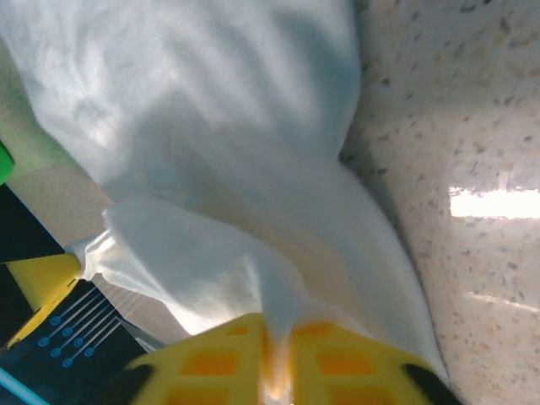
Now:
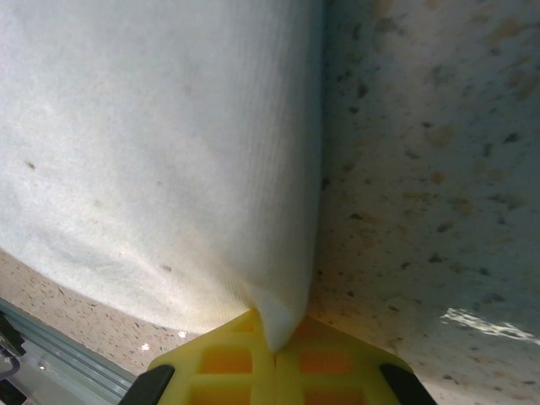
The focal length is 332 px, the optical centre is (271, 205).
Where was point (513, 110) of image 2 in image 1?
out of view
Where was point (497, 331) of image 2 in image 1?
out of view
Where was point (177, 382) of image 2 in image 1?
on the gripper
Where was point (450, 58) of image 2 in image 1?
out of view
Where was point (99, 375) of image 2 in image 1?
out of view
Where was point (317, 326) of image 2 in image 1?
on the gripper
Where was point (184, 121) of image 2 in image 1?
out of view
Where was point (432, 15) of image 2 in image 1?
out of view
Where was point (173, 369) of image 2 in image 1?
on the gripper
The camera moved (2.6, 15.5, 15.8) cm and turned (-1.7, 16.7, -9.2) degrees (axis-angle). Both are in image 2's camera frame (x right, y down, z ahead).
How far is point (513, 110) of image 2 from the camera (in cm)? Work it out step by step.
Same point in image 1: out of view, so can't triangulate
Depth: about 4.4 cm
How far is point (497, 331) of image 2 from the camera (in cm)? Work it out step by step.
Same point in image 1: out of view, so can't triangulate
Depth: about 6.4 cm
